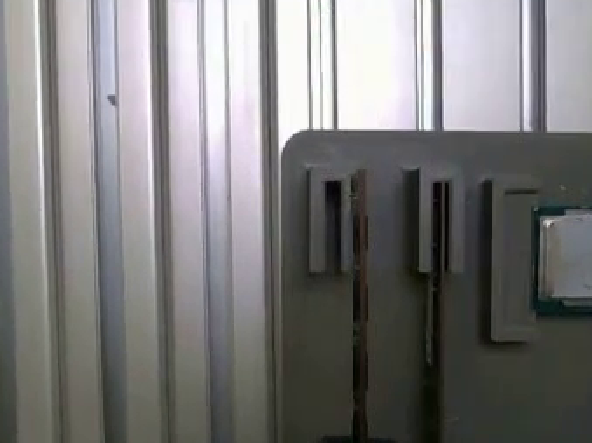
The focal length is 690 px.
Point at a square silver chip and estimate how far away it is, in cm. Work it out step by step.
Position in the image: (580, 243)
Endpoints: (583, 210), (583, 304)
Size in pixels = 304 - 210 = 94 px
Real size ≈ 3.3 cm
Distance from the camera = focal length × real size / size in pixels = 690 × 3.3 / 94 = 24.2 cm
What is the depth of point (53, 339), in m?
0.25
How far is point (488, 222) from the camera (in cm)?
24.3
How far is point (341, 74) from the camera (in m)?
0.25
